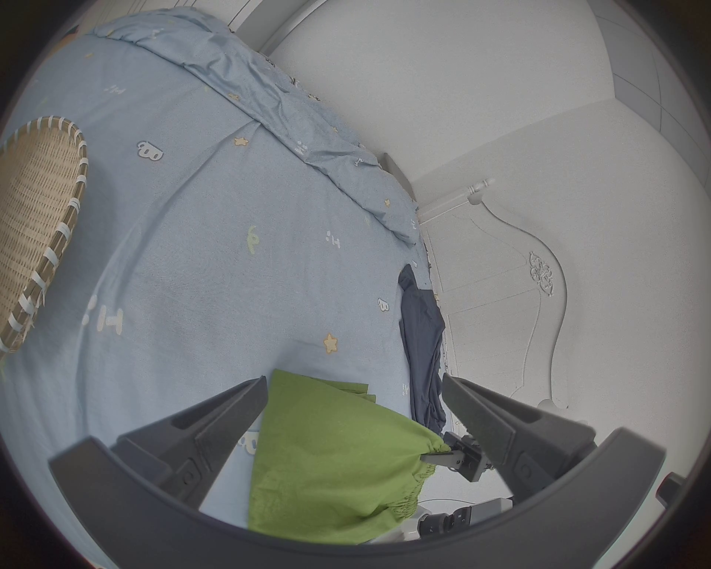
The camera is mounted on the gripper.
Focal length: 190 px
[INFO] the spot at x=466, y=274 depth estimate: 37 in
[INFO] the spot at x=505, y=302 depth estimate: 30 in
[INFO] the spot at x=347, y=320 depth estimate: 16 in
